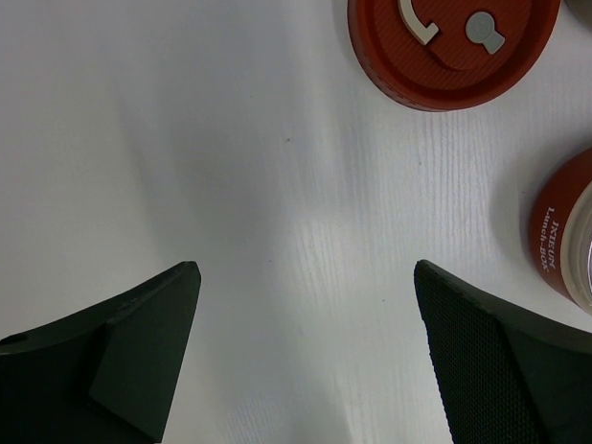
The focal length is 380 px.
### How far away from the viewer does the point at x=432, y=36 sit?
20.4 centimeters

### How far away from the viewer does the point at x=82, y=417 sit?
7.5 centimeters

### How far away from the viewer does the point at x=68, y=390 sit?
7.1 centimeters

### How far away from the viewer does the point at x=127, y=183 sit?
23.3 centimeters

